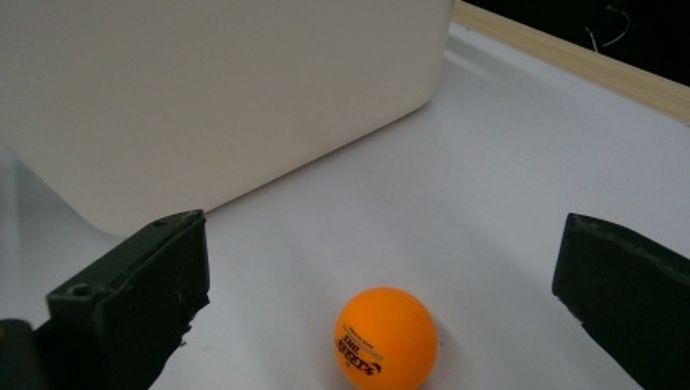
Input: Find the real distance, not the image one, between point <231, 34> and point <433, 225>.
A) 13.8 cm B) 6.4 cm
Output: A)
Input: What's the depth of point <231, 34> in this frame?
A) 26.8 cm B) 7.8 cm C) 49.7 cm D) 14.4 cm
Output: D)
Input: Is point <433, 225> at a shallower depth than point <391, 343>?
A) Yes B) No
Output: B)
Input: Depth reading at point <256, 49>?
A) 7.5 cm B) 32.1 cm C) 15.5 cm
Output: C)
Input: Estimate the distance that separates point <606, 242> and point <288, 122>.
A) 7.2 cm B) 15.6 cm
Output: B)
